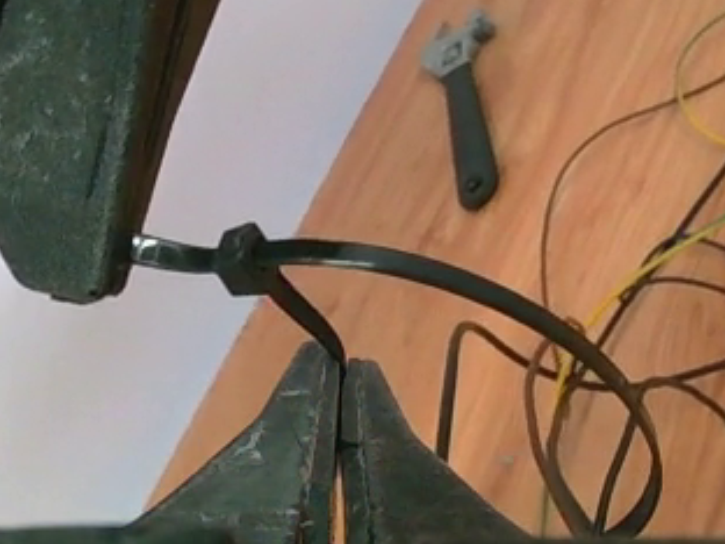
Give the depth of the spot at pixel (307, 405) relative to the camera. [cm]
11.5 cm
How far apart, point to point, are the spot at pixel (38, 31) and the spot at pixel (577, 312) (cm)?
27.8 cm
Estimate how far from the lens the spot at pixel (577, 312) is. [cm]
36.2 cm
Which is nearer to the camera, would you say: the spot at pixel (38, 31) or the spot at pixel (384, 210)?
the spot at pixel (38, 31)
Along the viewing direction, how far away is the spot at pixel (549, 212) (cm)?
41.1 cm
Is the camera closer to the spot at pixel (345, 203) than to the spot at pixel (563, 238)? (yes/no)
no
Measure the spot at pixel (307, 405) to the spot at pixel (563, 238), straight line. [cm]
29.7 cm
Not the pixel distance, the real one: how far is the spot at pixel (345, 203) from the spot at pixel (549, 212) (cm)?
18.3 cm
